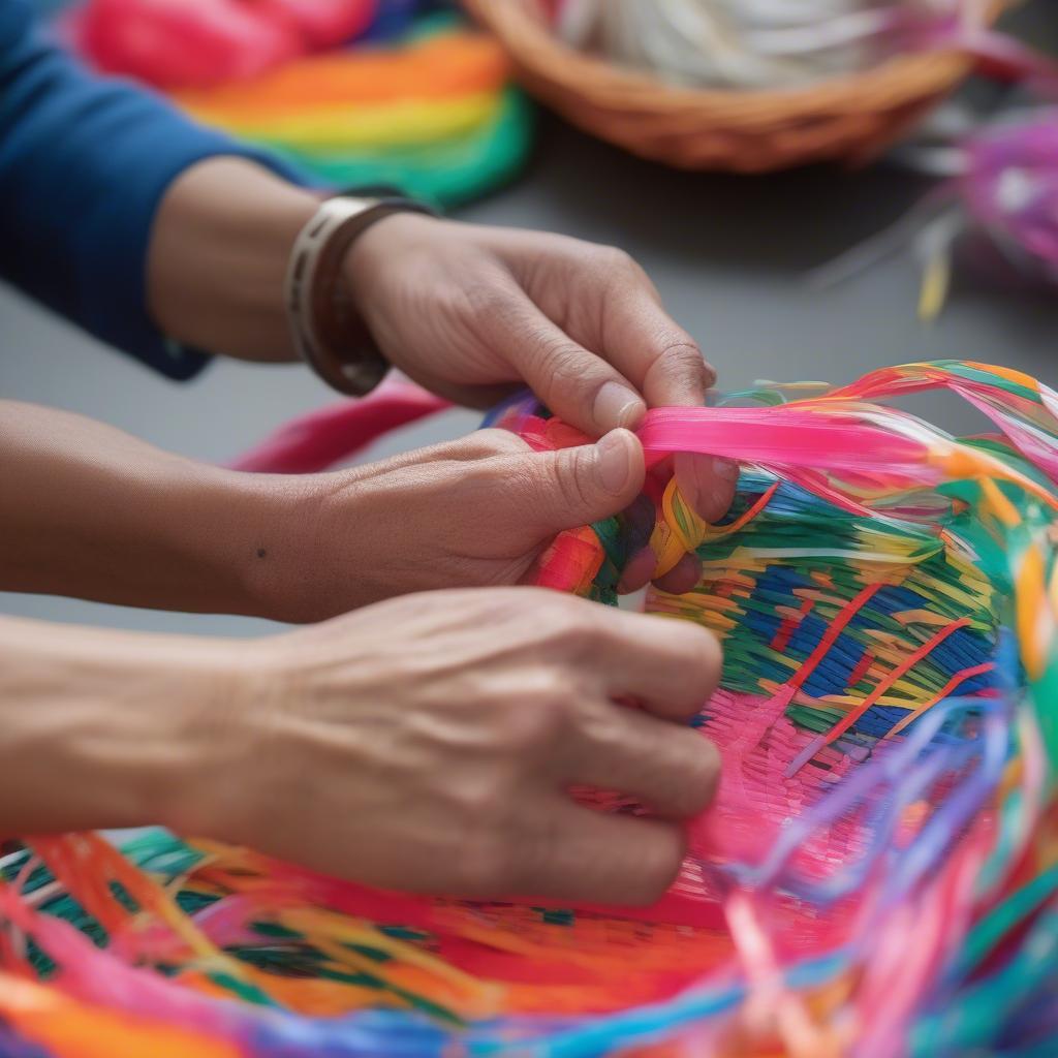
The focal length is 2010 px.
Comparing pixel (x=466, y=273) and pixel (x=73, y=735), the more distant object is pixel (x=466, y=273).
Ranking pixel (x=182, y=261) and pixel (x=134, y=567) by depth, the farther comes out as pixel (x=182, y=261).
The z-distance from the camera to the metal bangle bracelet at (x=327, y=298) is 25.2 in.
